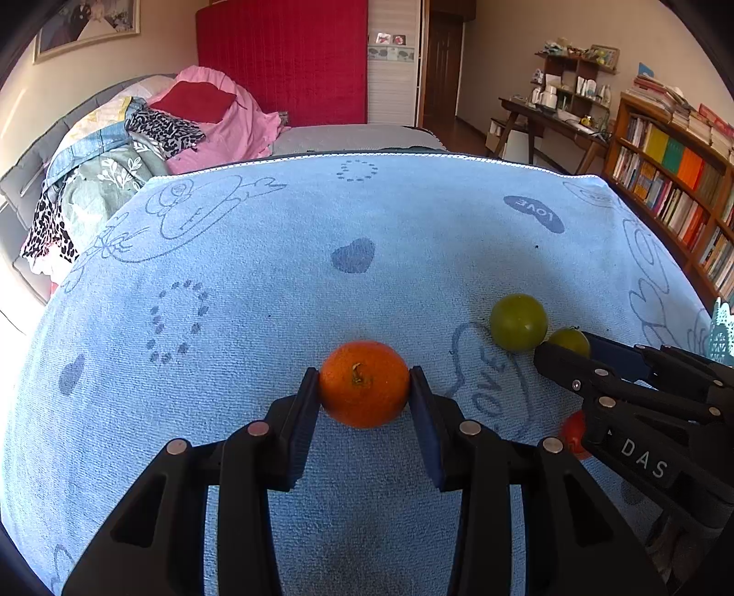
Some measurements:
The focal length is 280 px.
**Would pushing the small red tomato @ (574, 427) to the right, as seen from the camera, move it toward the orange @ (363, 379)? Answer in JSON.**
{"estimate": "no"}

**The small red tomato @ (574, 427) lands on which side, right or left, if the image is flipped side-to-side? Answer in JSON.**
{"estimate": "left"}

